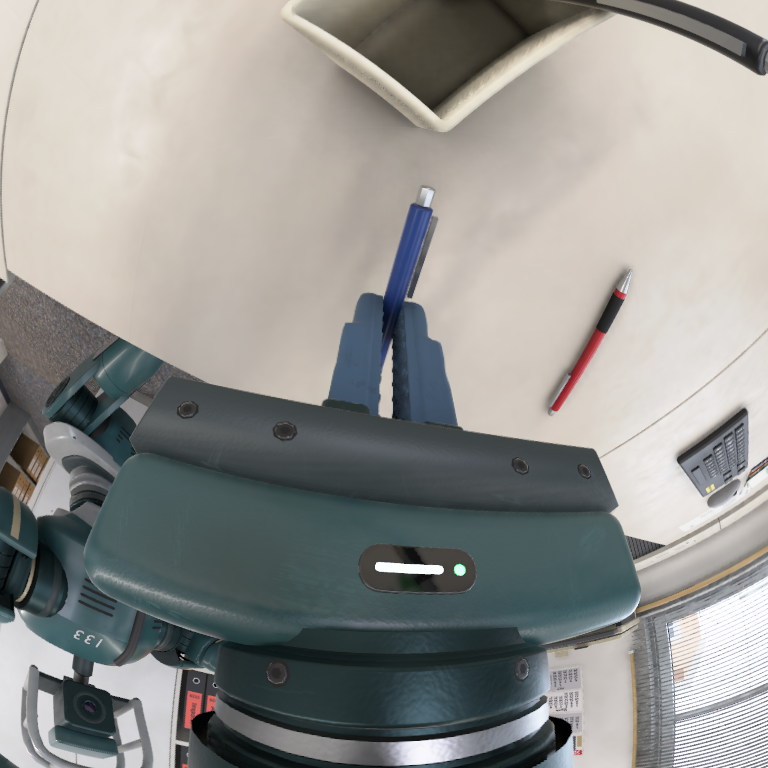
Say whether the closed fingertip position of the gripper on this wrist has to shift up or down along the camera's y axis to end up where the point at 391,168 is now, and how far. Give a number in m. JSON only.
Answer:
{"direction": "up", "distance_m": 0.075}

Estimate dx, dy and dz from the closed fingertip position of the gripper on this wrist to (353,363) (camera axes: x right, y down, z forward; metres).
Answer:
(-0.011, 0.025, -0.050)

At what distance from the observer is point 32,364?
126.1 cm

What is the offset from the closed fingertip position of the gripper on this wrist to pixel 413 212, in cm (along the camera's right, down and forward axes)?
(0.9, -3.1, -4.2)

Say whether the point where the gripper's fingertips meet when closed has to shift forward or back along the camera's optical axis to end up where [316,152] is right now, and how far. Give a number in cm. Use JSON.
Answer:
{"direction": "back", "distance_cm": 1.8}

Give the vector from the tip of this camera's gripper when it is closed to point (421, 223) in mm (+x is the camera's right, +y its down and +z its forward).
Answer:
(12, -27, -40)

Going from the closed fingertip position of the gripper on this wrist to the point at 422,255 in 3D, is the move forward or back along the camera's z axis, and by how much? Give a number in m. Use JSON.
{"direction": "back", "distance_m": 0.028}

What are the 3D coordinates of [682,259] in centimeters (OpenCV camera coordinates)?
(20.7, -8.6, 14.8)

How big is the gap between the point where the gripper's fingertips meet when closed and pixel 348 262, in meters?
0.05

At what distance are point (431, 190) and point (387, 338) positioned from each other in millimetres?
69

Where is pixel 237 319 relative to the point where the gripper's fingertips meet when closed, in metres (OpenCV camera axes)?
(-0.102, -0.013, 0.057)

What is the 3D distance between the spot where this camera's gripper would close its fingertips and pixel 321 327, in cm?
7.5

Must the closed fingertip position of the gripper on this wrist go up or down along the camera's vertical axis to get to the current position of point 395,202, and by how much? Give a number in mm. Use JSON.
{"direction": "up", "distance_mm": 62}

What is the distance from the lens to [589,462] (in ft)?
0.24

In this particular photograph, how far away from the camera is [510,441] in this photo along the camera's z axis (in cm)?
7.2

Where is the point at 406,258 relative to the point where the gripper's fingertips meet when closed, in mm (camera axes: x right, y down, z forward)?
(7, -17, -29)

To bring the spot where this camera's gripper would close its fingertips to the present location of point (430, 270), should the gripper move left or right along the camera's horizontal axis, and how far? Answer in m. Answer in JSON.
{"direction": "right", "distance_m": 0.025}

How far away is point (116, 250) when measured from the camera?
0.16m
